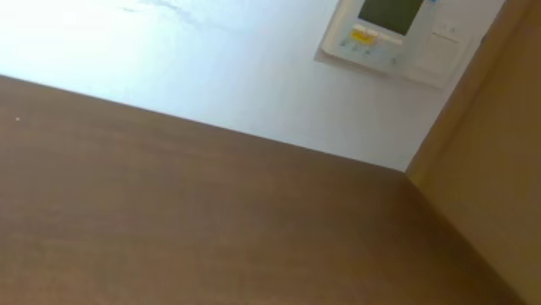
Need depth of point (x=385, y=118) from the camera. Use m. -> Its depth is about 0.747 m.
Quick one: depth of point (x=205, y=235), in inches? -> Point (x=205, y=235) sits about 17.0 in away.
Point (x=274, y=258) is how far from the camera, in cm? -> 44.4 cm, roughly.
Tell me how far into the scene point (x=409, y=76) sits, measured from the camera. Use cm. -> Depth: 71.8 cm.
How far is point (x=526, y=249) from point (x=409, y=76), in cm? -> I get 28.2 cm.
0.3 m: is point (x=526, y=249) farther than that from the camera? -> yes
